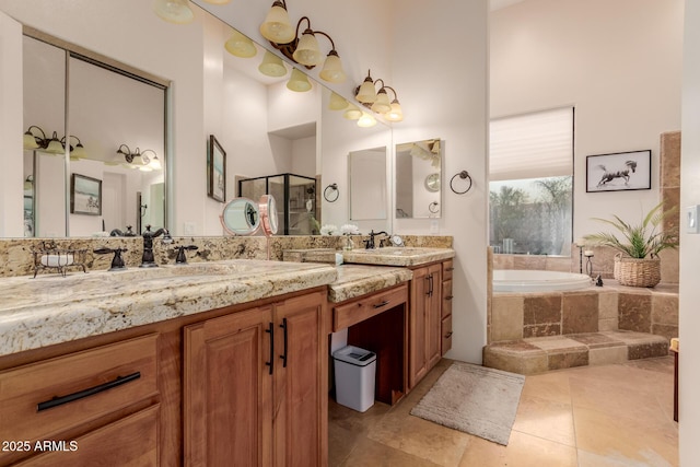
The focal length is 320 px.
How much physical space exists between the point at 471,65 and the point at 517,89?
67.0 inches

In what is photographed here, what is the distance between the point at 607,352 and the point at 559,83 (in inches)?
117

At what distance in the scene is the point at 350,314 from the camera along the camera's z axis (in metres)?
1.41

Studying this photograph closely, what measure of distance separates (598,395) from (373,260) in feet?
5.59

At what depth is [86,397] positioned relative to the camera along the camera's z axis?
62 centimetres

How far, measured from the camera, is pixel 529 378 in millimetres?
2344

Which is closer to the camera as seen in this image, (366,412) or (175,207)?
(175,207)

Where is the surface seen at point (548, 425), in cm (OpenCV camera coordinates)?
(110, 106, 177)

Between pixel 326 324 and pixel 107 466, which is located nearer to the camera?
pixel 107 466

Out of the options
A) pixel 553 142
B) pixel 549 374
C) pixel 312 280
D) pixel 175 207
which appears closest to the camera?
pixel 312 280

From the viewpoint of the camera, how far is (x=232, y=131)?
164cm

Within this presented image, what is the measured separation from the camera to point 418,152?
9.68ft

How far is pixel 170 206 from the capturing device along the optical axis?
1371 mm

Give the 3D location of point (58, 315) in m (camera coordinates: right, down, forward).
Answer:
(-0.51, 0.14, 0.57)

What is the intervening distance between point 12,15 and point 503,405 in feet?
9.18

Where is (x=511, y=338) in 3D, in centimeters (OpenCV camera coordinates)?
(138, 90, 274)

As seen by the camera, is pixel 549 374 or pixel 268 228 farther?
pixel 549 374

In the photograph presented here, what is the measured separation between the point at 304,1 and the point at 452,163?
1643 mm

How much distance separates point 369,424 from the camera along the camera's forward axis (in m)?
1.80

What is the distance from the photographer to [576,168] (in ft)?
12.0

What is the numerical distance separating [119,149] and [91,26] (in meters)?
0.42

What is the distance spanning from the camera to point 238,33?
1674 mm

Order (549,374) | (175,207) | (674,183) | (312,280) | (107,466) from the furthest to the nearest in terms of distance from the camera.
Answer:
(674,183) → (549,374) → (175,207) → (312,280) → (107,466)
